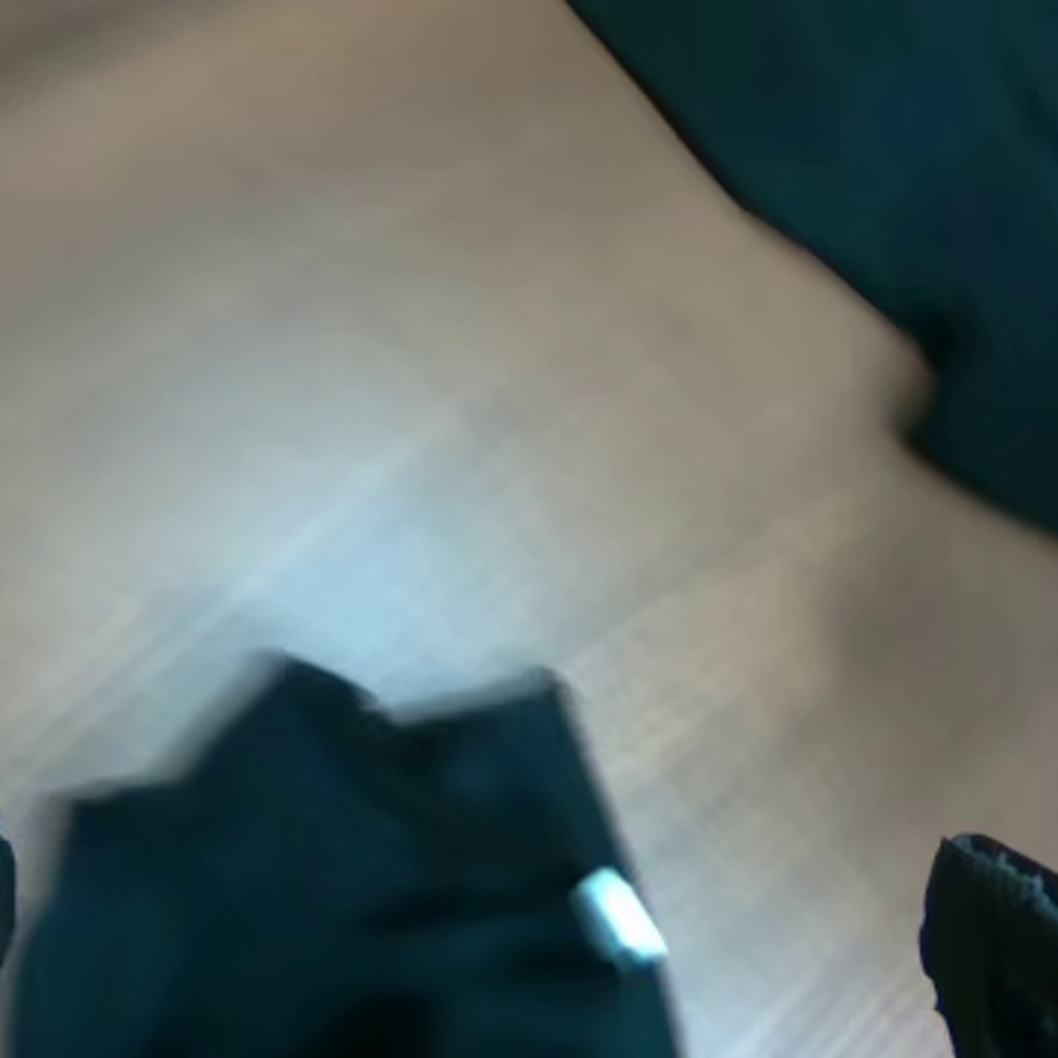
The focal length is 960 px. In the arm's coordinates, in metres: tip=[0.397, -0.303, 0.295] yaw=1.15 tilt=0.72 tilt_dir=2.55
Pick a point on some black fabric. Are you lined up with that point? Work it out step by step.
Black fabric: pixel (312, 900)
Spot straight below the gripper: (361, 799)
Offset right in the image: about -0.016 m
Offset up in the image: about -0.036 m
Image right, in the arm's axes = (cos(yaw), sin(yaw)) = (cos(1.15), sin(1.15)) = (0.408, 0.913)
Image up, in the arm's axes = (-sin(yaw), cos(yaw)) = (-0.913, 0.408)
Move = offset right * image right + offset up * image up = -0.016 * (0.408, 0.913) + (-0.036) * (-0.913, 0.408) = (0.026, -0.029) m
Goal = tip + move = (0.397, -0.303) + (0.026, -0.029) = (0.423, -0.332) m
Distance to move = sqrt(0.026^2 + (-0.029)^2) = 0.039 m
Lined up (within 0.02 m)? 0.039 >= 0.02, so no
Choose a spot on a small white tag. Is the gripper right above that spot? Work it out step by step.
Small white tag: pixel (612, 915)
Spot straight below the gripper: (361, 799)
Offset right in the image: about 0.093 m
Offset up in the image: about -0.041 m
Image right, in the arm's axes = (cos(yaw), sin(yaw)) = (cos(1.15), sin(1.15)) = (0.408, 0.913)
Image up, in the arm's axes = (-sin(yaw), cos(yaw)) = (-0.913, 0.408)
Move = offset right * image right + offset up * image up = 0.093 * (0.408, 0.913) + (-0.041) * (-0.913, 0.408) = (0.075, 0.068) m
Goal = tip + move = (0.397, -0.303) + (0.075, 0.068) = (0.472, -0.235) m
Distance to move = sqrt(0.075^2 + 0.068^2) = 0.101 m
Lined up (within 0.02 m)? 0.101 >= 0.02, so no
